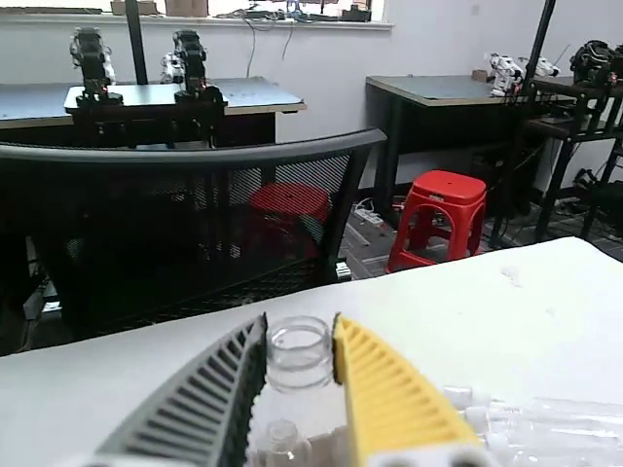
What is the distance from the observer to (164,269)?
639mm

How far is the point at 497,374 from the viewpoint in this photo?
1.505 feet

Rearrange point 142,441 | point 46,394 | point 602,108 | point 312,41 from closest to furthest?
point 142,441 < point 46,394 < point 602,108 < point 312,41

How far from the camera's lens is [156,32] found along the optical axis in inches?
73.59

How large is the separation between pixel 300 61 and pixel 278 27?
7.12 inches

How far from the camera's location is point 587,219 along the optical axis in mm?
2293

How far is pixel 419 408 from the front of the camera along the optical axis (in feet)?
0.298

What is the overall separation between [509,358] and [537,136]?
81.12 inches

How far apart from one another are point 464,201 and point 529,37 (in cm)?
137.1

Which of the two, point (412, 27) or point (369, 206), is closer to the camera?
point (412, 27)

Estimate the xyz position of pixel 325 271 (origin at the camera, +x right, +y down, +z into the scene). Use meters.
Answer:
(0.025, 0.067, 0.796)

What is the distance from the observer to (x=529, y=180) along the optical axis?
2357mm

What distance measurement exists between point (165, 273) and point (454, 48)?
2.236 m

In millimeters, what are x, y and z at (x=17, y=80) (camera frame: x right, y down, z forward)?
(-1193, -628, 1775)

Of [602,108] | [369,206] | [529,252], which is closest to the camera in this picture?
[529,252]

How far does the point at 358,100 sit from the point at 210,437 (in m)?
2.401

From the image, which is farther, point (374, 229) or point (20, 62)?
point (374, 229)

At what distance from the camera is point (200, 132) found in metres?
1.274

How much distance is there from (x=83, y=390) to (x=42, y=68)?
1.808 m

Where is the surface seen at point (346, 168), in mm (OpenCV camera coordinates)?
(49, -96, 631)

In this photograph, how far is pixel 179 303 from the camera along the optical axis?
0.682 m

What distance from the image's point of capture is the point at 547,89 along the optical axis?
177.3cm

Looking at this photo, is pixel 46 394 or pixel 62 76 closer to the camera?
pixel 46 394
